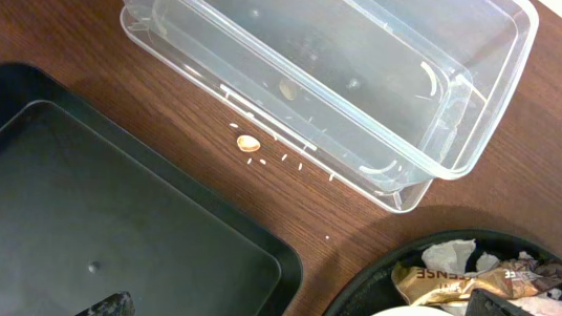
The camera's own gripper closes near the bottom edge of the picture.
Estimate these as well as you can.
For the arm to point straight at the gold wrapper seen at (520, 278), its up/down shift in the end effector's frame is 5 inches down.
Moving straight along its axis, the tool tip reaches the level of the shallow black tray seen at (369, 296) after 6 inches.
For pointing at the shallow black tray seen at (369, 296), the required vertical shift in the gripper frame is down.
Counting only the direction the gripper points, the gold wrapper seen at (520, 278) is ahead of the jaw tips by 6 inches.
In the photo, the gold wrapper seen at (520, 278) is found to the right of the gripper.
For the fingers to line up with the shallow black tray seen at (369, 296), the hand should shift 2 inches to the right.
